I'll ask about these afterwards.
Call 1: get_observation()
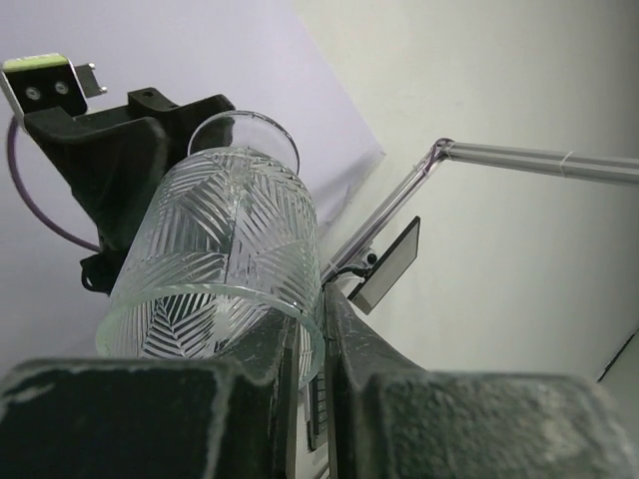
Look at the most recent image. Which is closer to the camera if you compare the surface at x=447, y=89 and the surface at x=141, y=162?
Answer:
surface at x=141, y=162
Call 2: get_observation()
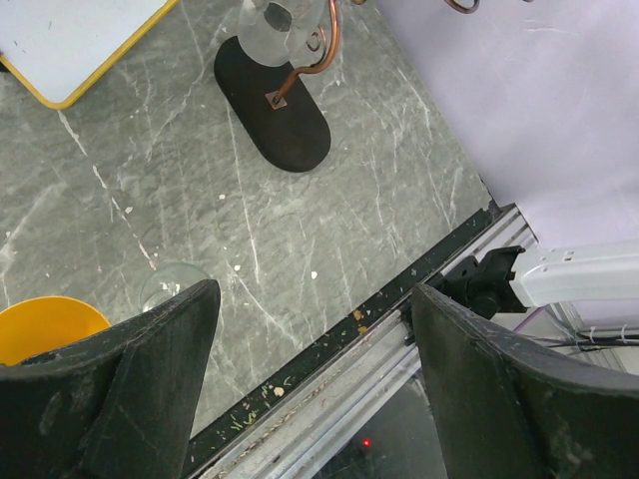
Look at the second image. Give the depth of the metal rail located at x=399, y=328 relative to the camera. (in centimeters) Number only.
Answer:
57.6
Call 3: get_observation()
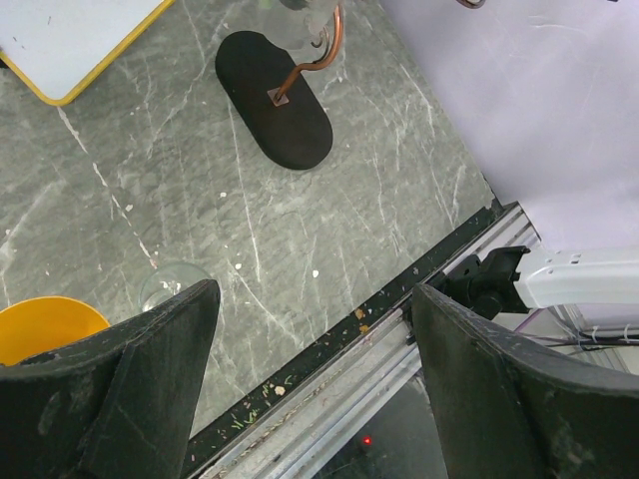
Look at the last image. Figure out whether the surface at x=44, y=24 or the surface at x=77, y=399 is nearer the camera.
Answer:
surface at x=77, y=399
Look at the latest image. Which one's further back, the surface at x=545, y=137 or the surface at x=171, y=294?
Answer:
surface at x=545, y=137
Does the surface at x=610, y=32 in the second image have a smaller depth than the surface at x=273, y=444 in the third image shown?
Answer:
No.
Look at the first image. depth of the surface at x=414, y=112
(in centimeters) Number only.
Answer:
101.2
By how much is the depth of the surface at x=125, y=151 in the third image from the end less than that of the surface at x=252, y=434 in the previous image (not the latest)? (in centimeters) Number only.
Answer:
23.9
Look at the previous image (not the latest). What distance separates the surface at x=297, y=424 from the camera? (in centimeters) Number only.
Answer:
46.9
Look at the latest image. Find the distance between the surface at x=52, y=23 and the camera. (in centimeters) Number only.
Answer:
39.8
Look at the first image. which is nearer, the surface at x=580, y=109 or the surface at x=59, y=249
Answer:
surface at x=59, y=249
